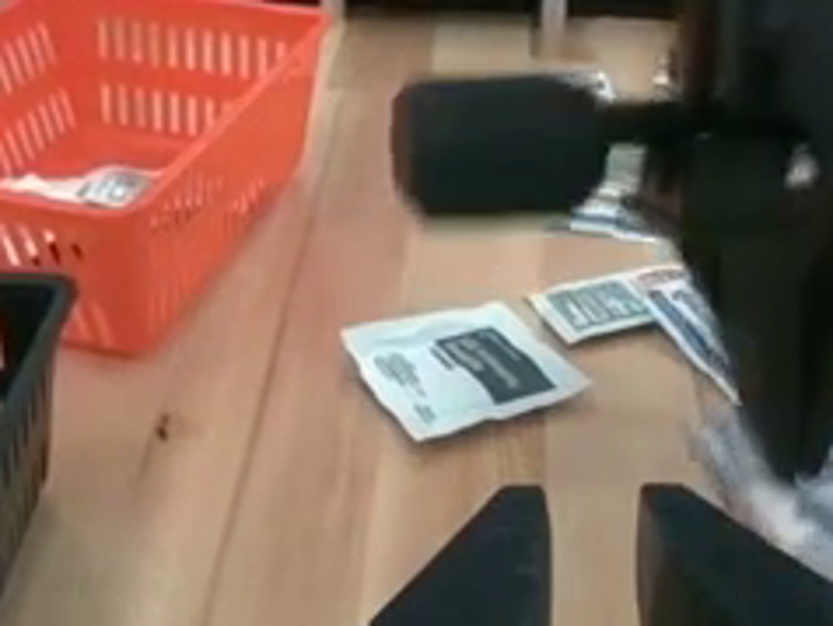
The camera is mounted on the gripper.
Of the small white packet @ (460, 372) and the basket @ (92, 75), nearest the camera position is the small white packet.
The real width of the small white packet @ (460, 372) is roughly 5 cm.
